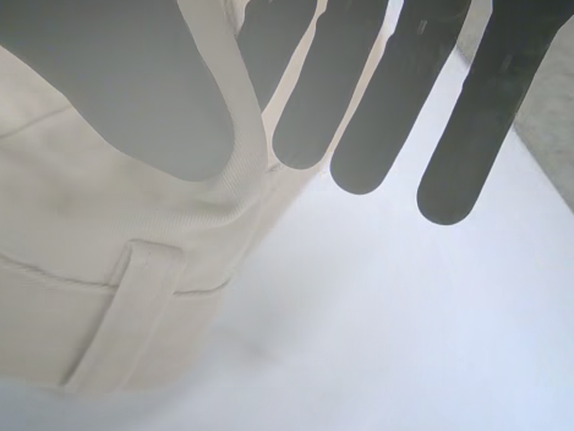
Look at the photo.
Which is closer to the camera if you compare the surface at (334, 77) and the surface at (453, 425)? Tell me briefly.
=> Closer: the surface at (334, 77)
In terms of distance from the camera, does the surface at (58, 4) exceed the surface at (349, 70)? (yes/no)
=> No
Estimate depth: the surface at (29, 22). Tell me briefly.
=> Depth: 6 cm.
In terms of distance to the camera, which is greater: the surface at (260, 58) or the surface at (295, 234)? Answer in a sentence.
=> The surface at (295, 234) is further.
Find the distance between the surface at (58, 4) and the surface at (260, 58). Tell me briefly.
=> ~8 cm
